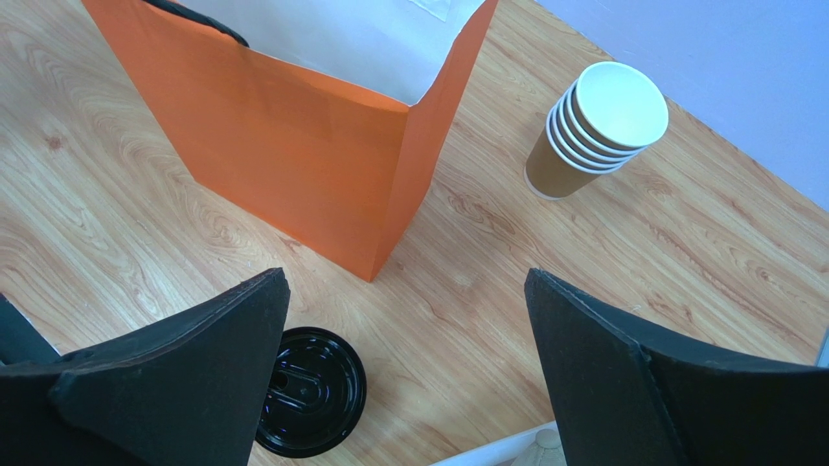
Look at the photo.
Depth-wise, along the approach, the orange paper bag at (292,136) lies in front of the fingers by 10.6 cm.
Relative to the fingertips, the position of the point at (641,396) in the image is lower.
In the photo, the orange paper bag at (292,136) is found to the left of the gripper.
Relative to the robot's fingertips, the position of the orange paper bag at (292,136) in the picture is higher.
